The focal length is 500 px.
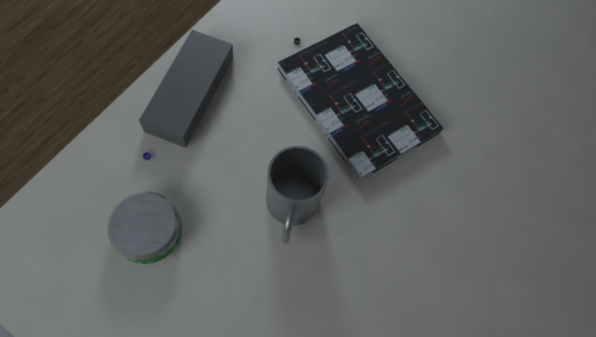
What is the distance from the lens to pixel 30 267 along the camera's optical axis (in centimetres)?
59.9

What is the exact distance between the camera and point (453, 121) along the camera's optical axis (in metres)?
0.727

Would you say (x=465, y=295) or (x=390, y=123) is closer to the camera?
(x=465, y=295)

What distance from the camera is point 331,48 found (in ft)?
2.426

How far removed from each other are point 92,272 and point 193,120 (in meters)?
0.228

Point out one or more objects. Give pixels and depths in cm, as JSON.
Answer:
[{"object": "can", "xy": [144, 228], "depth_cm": 59.4}, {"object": "block", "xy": [187, 89], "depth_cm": 67.4}, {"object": "mug", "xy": [295, 182], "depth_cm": 66.5}, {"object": "book", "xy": [359, 100], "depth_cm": 70.8}]

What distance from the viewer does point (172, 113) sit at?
658 millimetres

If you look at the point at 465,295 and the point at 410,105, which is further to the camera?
the point at 410,105

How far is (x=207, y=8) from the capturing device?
4.760 feet

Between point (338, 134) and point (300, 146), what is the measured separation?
0.111 metres

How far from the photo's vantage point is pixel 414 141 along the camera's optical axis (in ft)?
2.262

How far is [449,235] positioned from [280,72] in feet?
1.087

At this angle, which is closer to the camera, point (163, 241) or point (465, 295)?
point (163, 241)

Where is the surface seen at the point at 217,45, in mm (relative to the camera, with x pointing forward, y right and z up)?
(705, -114, 174)

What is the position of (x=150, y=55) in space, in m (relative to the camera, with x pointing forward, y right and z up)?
(1.343, -0.399, 0.307)

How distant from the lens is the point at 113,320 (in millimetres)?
583

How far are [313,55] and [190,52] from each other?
0.178 m

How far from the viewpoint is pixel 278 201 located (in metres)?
0.581
